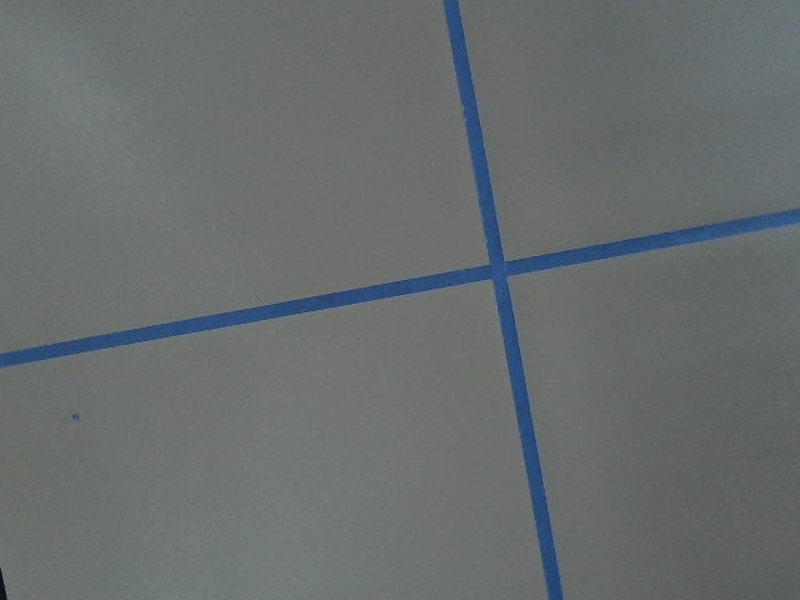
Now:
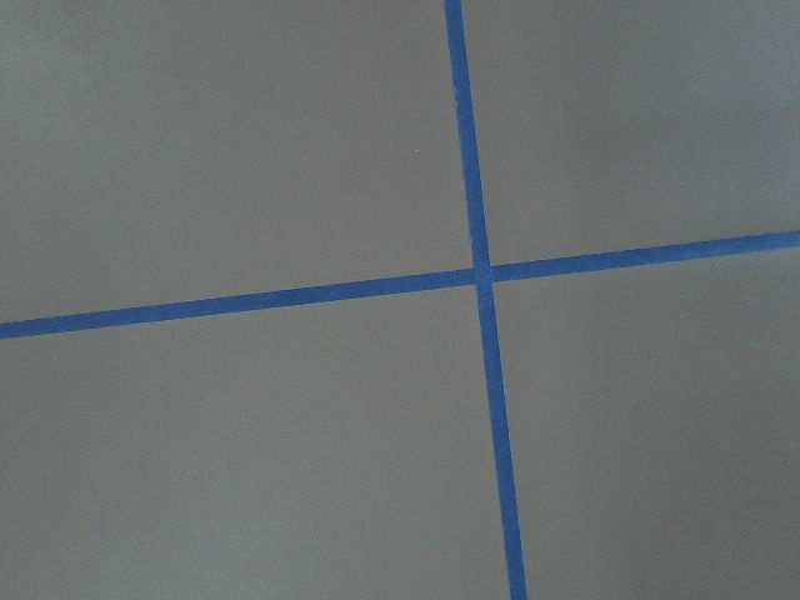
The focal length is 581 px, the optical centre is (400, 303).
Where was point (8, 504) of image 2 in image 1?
[86, 501]
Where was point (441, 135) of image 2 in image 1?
[453, 148]
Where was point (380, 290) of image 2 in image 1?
[407, 290]
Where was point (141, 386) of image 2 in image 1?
[200, 389]
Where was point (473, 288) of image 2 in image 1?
[490, 282]
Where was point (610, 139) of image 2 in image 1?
[605, 141]
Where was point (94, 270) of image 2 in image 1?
[151, 288]
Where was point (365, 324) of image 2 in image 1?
[396, 321]
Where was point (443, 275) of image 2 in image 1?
[462, 273]
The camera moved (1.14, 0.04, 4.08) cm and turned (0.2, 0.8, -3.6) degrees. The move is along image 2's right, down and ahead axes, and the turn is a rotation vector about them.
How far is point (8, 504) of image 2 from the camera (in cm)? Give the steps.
In image 1: (86, 501)
Lens distortion: small
Corrected for the turn = (86, 501) rotated by (-0.2, -0.8, 3.6) degrees = (63, 484)
Disparity in x = 63 - 8 = 55 px
Pixels from centre = 63 - 400 = -337 px
Depth = (focal length × move right - pixels from centre × move ahead) / disparity = (581 × 1.14 - (-337) × 4.08) / 55 = (662.34 - (-1374.96)) / 55 = 2037.3 / 55 = 37.0 cm
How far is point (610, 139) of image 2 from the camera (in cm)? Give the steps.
In image 1: (605, 141)
Lens distortion: small
Corrected for the turn = (605, 141) rotated by (-0.2, -0.8, 3.6) degrees = (605, 157)
Disparity in y = 157 - 139 = 18 px
Pixels from centre = 157 - 303 = -146 px
Depth = (focal length × move down - pixels from centre × move ahead) / disparity = (581 × 0.04 - (-146) × 4.08) / 18 = (23.24 - (-595.68)) / 18 = 618.92 / 18 = 34.4 cm
